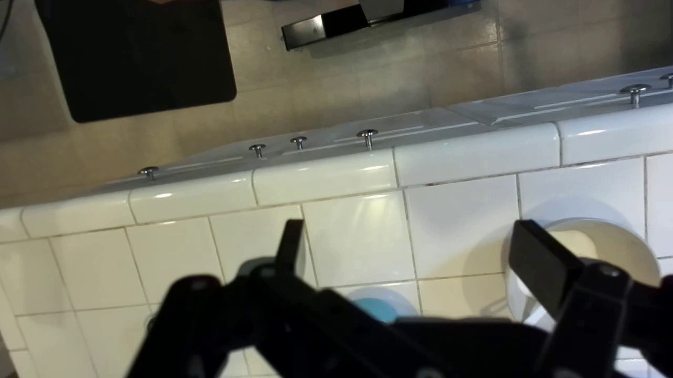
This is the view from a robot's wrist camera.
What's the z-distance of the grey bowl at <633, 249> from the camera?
About 33.4cm
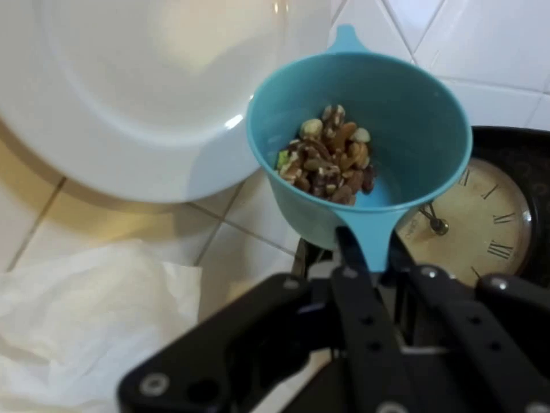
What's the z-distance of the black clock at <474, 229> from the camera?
About 30.2cm
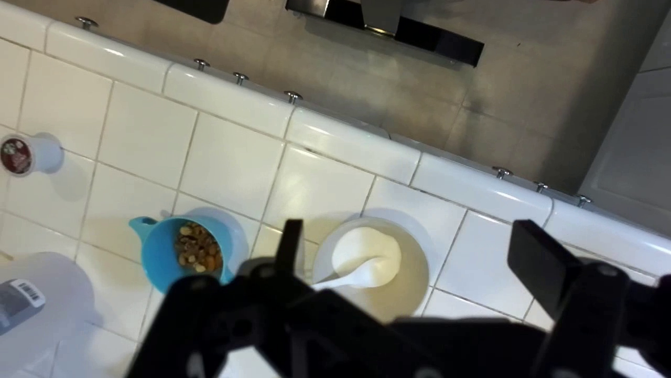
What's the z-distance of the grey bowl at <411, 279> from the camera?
About 42.7cm
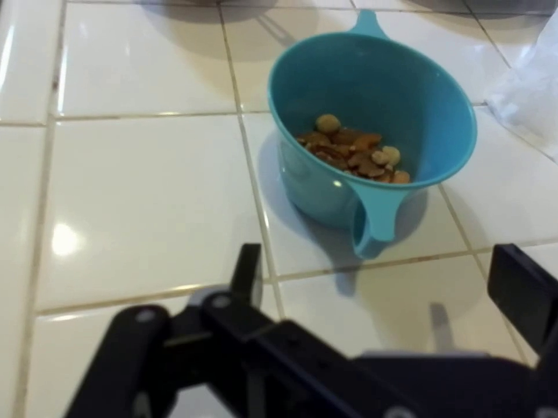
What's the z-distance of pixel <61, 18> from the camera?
About 28.5cm
